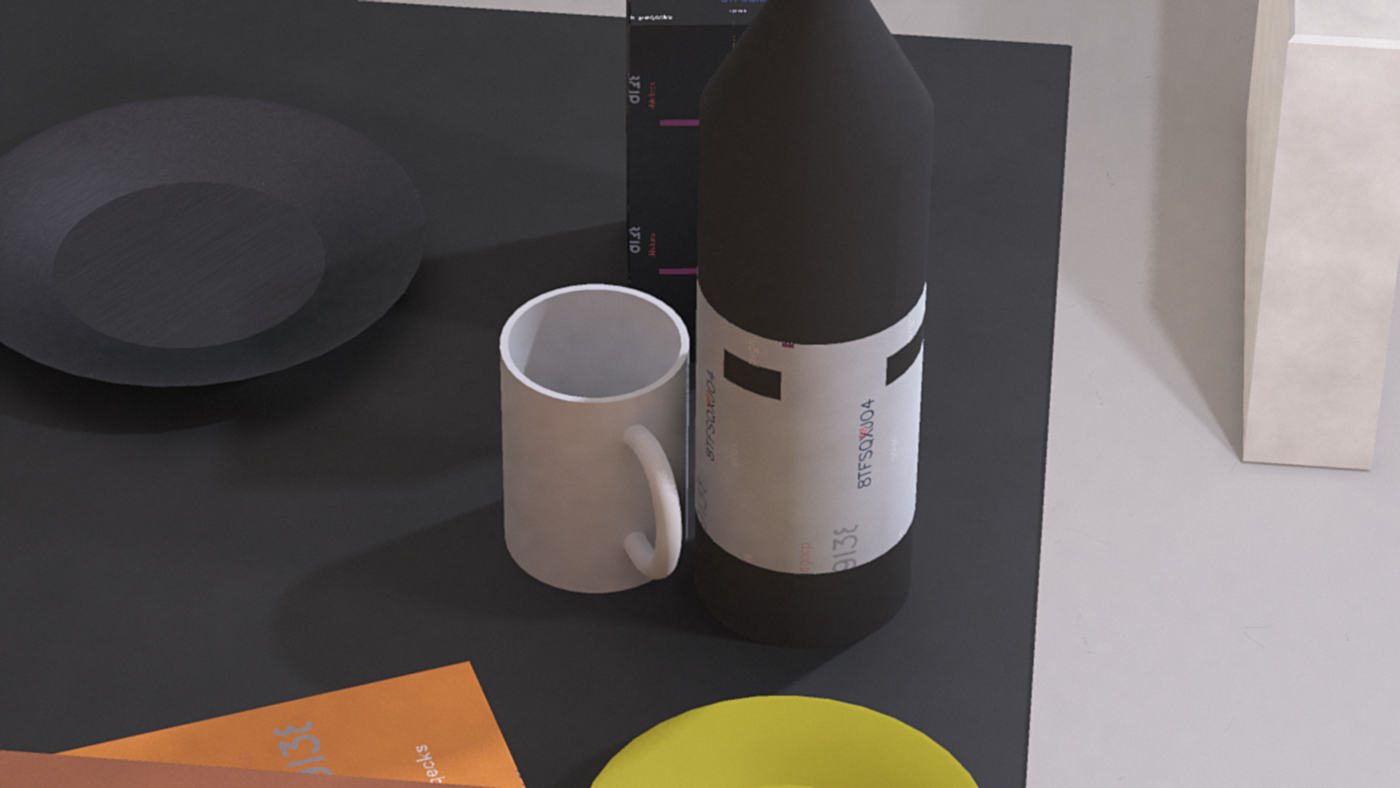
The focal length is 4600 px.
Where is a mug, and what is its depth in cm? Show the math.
Position in the image: (595, 437)
Opposite edges: (594, 285), (594, 592)
Size in pixels = 592 - 285 = 307 px
Real size ≈ 12.4 cm
Depth = focal length * real size / size in pixels = 4600 * 12.4 / 307 = 185.8 cm
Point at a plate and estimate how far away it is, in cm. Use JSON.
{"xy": [199, 240], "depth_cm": 202.8}
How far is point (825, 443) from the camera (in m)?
1.764
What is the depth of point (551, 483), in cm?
182.5
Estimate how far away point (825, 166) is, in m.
1.683
